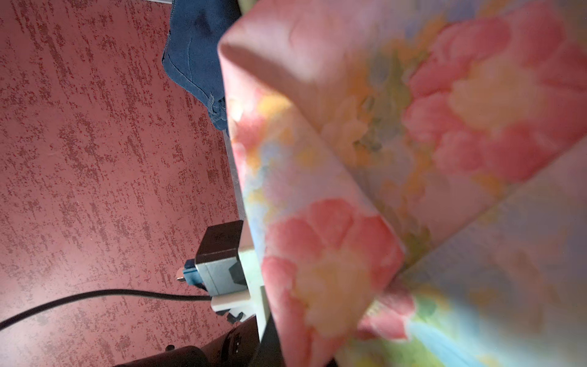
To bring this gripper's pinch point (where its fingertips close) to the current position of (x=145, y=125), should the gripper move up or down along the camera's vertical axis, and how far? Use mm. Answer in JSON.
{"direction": "up", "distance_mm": 172}

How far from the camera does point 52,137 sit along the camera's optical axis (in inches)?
16.36

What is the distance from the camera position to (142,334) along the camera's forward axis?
0.563 meters

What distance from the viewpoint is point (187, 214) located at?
0.583m

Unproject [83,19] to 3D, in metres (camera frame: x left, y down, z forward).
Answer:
(0.420, -0.303, 0.417)

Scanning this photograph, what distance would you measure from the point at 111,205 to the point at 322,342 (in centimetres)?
60.4

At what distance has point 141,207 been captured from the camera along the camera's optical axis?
519 millimetres

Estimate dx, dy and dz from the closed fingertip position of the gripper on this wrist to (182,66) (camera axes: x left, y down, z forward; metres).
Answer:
(0.184, -0.232, 0.257)

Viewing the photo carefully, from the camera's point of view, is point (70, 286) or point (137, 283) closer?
point (70, 286)

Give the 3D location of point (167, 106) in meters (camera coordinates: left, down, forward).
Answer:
(0.307, -0.172, 0.519)

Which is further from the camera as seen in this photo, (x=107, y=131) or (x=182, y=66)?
(x=107, y=131)

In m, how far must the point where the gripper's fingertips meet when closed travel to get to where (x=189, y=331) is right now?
0.733

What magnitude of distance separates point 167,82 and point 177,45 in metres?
0.212

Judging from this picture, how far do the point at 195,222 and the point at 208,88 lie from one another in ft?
1.255

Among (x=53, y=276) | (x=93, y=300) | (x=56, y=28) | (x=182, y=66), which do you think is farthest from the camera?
(x=93, y=300)

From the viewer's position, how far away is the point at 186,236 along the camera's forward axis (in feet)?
1.936

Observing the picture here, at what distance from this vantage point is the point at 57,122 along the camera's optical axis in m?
0.417

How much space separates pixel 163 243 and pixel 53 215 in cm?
22.1

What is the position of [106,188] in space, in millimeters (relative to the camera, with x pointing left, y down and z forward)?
(424, 20, 475)

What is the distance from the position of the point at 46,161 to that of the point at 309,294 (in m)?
0.613

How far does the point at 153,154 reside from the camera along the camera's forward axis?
51.7cm

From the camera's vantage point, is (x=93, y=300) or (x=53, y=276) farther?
(x=93, y=300)

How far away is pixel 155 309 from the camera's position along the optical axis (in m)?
0.572

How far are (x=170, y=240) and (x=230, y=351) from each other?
479 millimetres

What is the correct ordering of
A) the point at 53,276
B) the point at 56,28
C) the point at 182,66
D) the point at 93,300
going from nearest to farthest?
the point at 182,66
the point at 56,28
the point at 53,276
the point at 93,300

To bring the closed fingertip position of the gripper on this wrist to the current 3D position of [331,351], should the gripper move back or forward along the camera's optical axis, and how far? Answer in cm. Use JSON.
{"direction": "back", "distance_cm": 3.5}

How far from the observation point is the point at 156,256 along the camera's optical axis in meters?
0.553
